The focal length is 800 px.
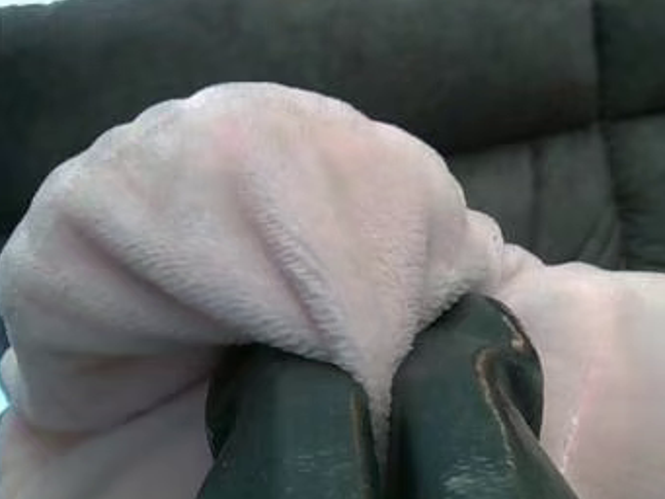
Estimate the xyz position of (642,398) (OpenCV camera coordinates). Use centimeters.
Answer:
(4.1, 2.0, 10.5)

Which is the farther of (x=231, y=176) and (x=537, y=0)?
(x=537, y=0)

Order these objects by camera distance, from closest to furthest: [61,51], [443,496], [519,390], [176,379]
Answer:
[443,496] < [519,390] < [176,379] < [61,51]

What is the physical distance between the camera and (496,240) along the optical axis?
111 mm

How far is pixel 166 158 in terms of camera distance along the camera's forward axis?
88 mm

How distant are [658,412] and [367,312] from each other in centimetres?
4.9

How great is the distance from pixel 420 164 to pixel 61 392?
0.060 metres

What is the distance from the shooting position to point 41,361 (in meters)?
0.107

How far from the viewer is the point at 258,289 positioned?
7.9cm

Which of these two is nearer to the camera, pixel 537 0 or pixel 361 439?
pixel 361 439

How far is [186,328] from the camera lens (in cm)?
8.6

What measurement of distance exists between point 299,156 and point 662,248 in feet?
2.894

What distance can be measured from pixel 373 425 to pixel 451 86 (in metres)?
0.775

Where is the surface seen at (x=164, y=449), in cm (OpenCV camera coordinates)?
(-2.4, 2.9, 11.2)

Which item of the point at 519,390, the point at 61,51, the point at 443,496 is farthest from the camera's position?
the point at 61,51

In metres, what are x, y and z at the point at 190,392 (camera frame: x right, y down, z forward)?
(-0.020, 0.020, 0.108)

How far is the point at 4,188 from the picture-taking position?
0.771 metres

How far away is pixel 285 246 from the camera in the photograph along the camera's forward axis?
0.080 m

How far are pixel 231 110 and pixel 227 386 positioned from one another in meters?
0.031

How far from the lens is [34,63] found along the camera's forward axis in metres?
0.771

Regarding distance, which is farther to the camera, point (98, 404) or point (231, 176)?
point (98, 404)

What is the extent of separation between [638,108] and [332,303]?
2.959 feet

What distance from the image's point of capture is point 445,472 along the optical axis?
0.204ft
